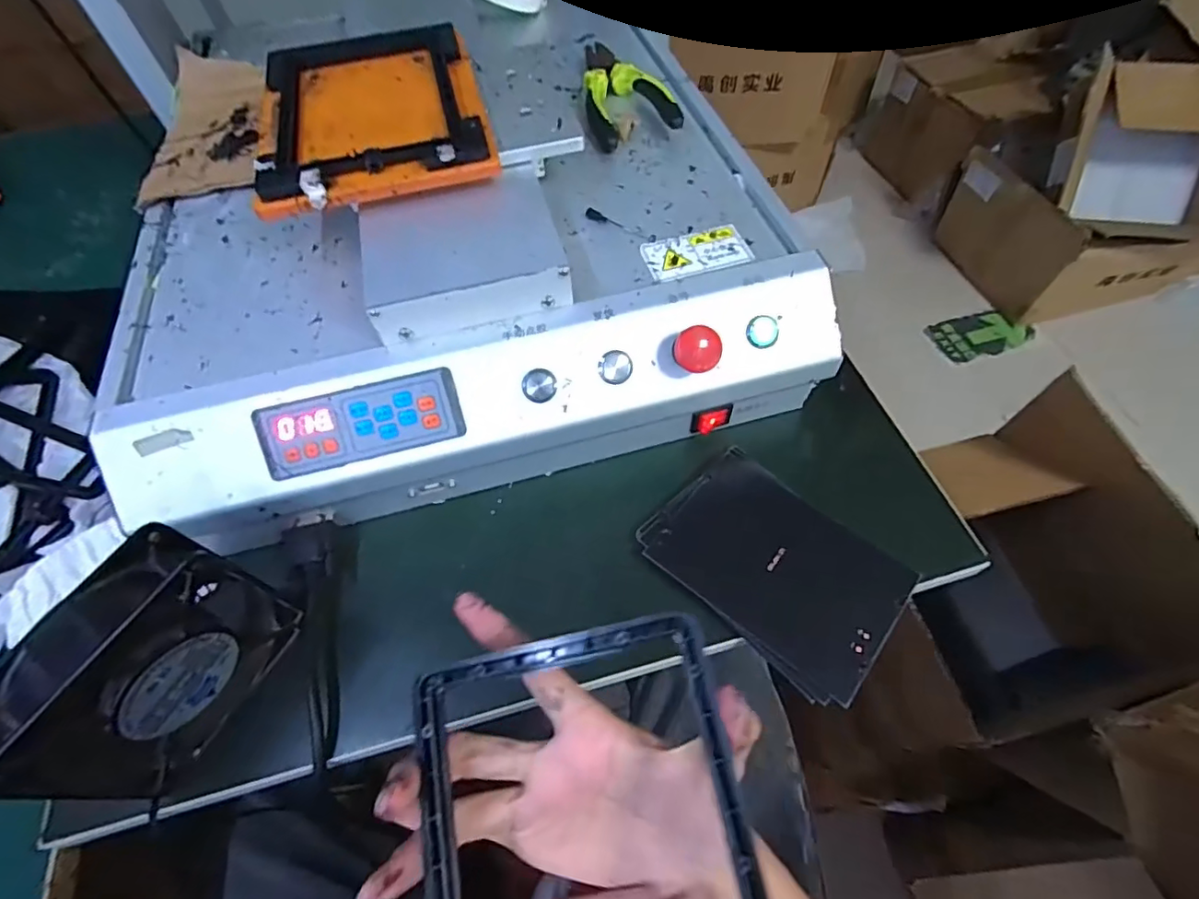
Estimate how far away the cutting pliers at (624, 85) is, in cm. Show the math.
Edge pixels: (604, 44), (604, 153)
True size parallel to the image plane ≈ 9.2 cm
Size in the image = 153 - 44 = 109 px
Focal length ≈ 550 px
Distance from the camera = focal length × true size / size in the image = 550 × 9.2 / 109 = 46.4 cm
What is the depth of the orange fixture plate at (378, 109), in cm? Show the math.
Edge pixels: (253, 166), (490, 127)
True size parallel to the image plane ≈ 16.9 cm
Size in the image = √((490 - 253)² + (166 - 127)²) = 240 px
Distance from the camera = focal length × true size / size in the image = 550 × 16.9 / 240 = 38.7 cm
